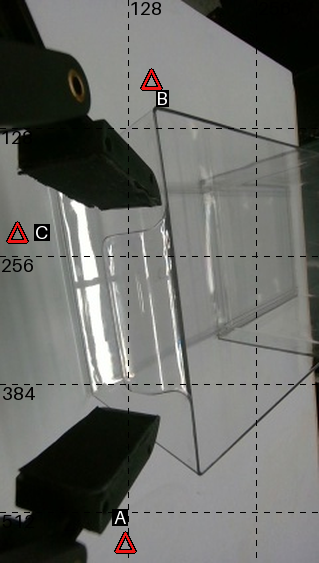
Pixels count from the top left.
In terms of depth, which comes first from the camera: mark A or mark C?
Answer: mark C
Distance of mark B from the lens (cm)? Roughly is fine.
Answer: around 24 cm
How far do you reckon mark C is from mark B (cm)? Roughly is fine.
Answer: around 17 cm
